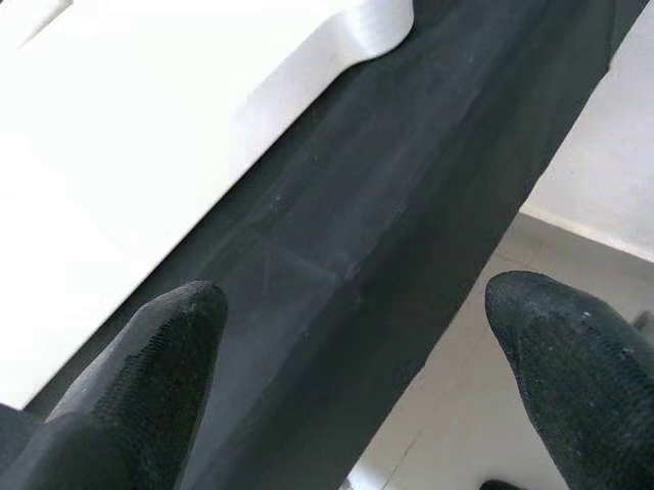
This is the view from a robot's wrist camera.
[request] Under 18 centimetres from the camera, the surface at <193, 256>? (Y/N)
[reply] N
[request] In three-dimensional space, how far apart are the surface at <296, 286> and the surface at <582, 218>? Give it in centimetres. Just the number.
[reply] 72.5
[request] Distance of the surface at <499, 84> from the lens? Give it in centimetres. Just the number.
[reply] 23.8
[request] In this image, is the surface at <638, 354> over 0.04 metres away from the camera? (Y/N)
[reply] Y
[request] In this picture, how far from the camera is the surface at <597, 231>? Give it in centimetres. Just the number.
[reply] 75.6
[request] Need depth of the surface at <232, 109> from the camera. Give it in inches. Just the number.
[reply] 9.6
